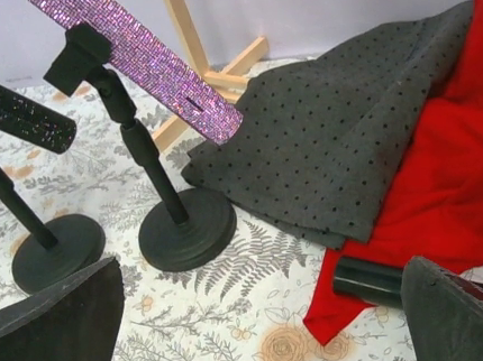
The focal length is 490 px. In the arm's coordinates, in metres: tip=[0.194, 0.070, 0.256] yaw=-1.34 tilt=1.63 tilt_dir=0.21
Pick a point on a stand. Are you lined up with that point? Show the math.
Stand: at (188, 228)
Going straight down, the gripper lands: below the picture
Offset right in the picture: about -0.145 m
Offset up in the picture: about 0.247 m
Picture right, in the arm's axes = (cos(yaw), sin(yaw)) = (cos(-1.34), sin(-1.34)) = (0.229, -0.973)
Picture up, in the arm's axes = (-sin(yaw), cos(yaw)) = (0.973, 0.229)
Move = offset right * picture right + offset up * picture up = -0.145 * (0.229, -0.973) + 0.247 * (0.973, 0.229) = (0.207, 0.198) m
New position = tip + move = (0.194, 0.070) + (0.207, 0.198) = (0.401, 0.268) m
Length of the move = sqrt(0.207^2 + 0.198^2) = 0.286 m
Lined up (within 0.02 m)? 0.286 >= 0.02, so no
